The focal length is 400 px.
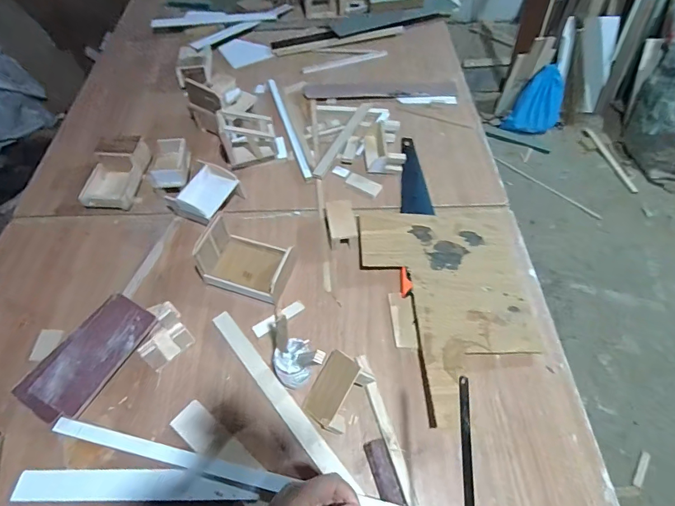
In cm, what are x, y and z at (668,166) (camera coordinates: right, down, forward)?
(159.9, -41.8, 190.8)

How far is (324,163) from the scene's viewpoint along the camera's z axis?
1.025 meters

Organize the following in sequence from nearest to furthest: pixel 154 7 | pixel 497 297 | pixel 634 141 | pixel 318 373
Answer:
pixel 318 373 < pixel 497 297 < pixel 154 7 < pixel 634 141

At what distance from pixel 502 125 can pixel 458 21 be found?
0.614 m

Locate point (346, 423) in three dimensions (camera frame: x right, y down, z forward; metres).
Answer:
(0.015, 0.297, 0.689)

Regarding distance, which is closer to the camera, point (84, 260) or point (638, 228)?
point (84, 260)

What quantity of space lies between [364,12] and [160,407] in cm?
140.8

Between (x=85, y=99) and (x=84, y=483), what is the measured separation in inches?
42.62

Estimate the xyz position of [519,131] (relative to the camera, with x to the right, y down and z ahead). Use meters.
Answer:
(1.011, -0.674, 2.199)

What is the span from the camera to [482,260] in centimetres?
86.0

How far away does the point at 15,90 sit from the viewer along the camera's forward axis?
6.592ft

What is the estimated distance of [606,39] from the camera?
83.19 inches

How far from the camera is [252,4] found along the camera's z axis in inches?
59.62

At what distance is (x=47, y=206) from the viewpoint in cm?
92.9

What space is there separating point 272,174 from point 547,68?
1.734 metres

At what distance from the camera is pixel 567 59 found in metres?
2.171

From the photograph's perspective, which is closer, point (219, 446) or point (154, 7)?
point (219, 446)

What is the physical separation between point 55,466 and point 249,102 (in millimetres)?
908

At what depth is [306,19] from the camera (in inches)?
55.22

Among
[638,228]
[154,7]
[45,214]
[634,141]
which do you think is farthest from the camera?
[634,141]

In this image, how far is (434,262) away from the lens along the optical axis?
2.752ft

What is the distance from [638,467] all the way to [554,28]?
2.133m

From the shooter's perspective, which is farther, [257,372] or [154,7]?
[154,7]
